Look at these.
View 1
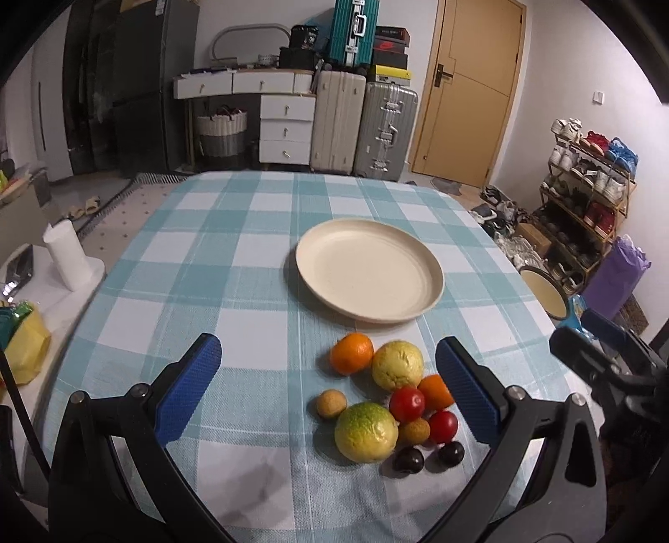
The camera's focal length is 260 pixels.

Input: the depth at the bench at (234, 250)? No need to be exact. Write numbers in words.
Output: three hundred fifty-nine millimetres
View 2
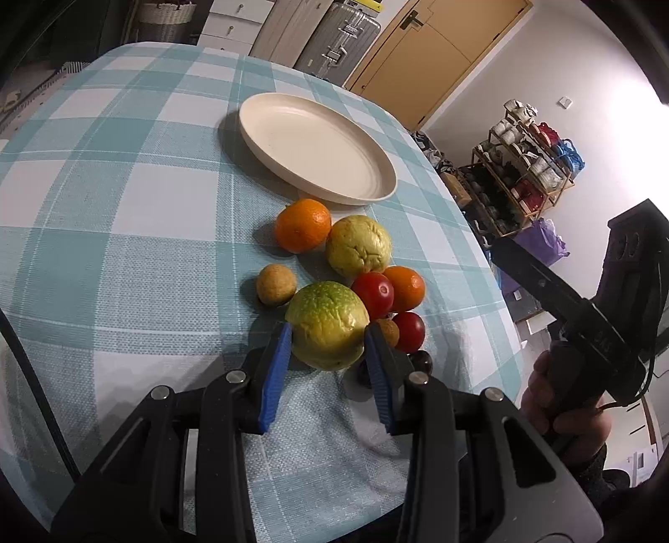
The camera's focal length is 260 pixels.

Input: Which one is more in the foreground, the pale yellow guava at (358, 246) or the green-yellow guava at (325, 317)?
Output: the green-yellow guava
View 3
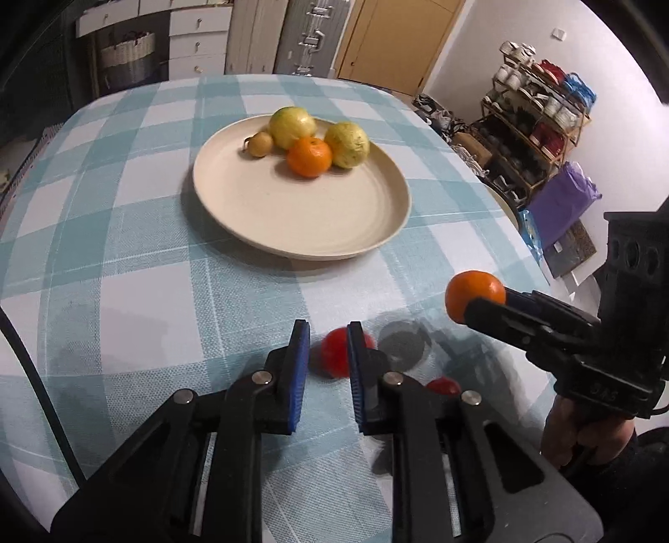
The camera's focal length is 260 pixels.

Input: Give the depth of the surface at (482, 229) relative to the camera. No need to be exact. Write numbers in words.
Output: two hundred ninety-six millimetres
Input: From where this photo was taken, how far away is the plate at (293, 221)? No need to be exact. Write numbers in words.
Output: two hundred twelve millimetres
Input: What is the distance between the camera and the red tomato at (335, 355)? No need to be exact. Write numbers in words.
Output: one hundred thirty-seven millimetres
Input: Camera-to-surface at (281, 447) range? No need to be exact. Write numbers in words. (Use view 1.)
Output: one hundred seventy-two millimetres
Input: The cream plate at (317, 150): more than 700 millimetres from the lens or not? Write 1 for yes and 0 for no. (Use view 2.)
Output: 0
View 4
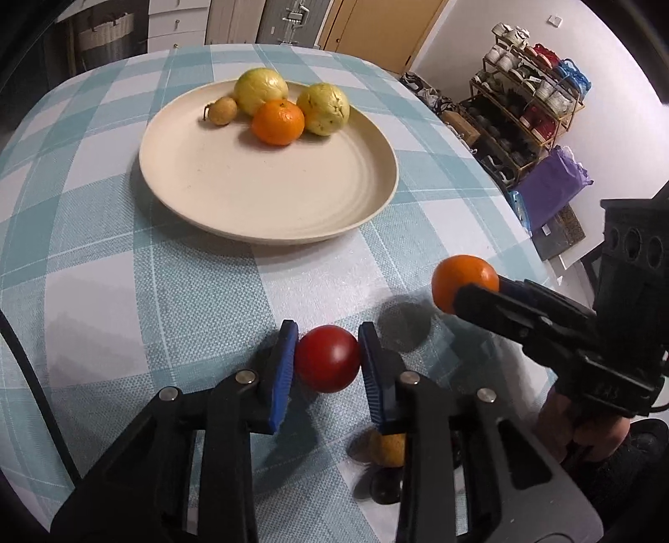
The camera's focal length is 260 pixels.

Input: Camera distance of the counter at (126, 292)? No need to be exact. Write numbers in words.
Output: one hundred twelve millimetres
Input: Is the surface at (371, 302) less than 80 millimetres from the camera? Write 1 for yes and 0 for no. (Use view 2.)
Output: 0
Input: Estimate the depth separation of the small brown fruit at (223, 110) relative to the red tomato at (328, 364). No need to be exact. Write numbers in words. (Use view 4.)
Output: seventy-four millimetres
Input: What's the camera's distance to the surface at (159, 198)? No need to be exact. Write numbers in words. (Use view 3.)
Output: one hundred ninety-one millimetres
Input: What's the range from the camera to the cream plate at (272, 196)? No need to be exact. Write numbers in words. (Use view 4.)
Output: one hundred seventy-two millimetres
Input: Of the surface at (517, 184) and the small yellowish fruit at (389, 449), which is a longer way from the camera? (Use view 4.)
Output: the surface at (517, 184)
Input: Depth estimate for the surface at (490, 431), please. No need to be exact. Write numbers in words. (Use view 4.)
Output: forty-nine millimetres
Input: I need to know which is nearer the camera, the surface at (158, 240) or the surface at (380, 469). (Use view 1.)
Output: the surface at (380, 469)
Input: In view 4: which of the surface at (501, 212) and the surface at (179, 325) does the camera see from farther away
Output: the surface at (501, 212)
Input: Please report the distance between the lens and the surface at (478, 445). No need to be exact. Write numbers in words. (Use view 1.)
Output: one hundred seventy-five millimetres
